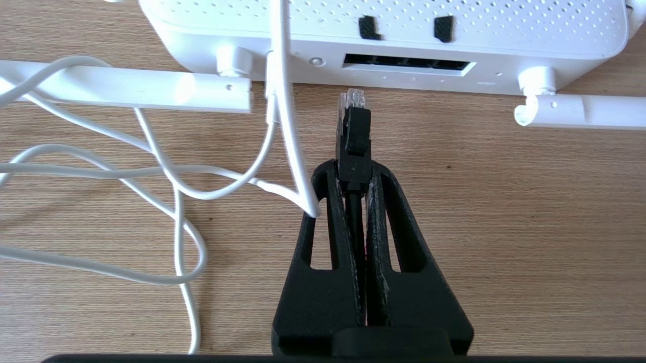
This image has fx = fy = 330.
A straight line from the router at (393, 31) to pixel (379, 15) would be 0.9 centimetres long.
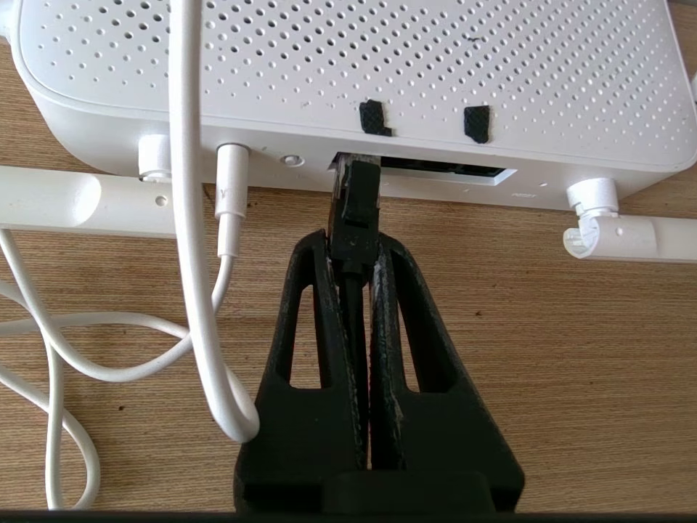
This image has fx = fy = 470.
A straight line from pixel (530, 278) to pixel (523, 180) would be 4.0 centimetres long.
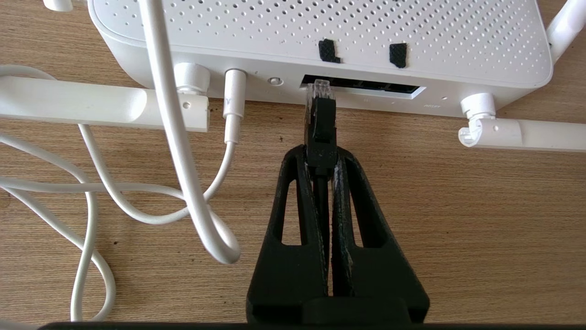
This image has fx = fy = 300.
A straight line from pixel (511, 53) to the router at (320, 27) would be 9.6 centimetres long.
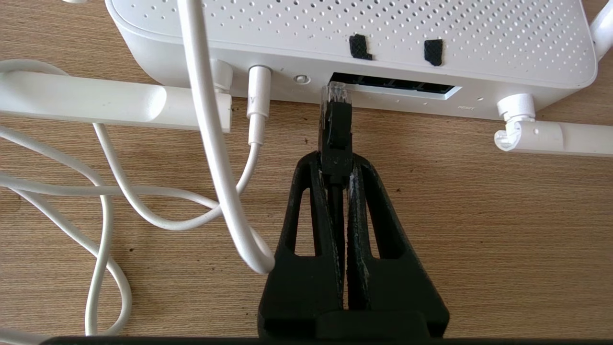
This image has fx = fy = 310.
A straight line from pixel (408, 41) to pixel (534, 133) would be 7.2 centimetres long.
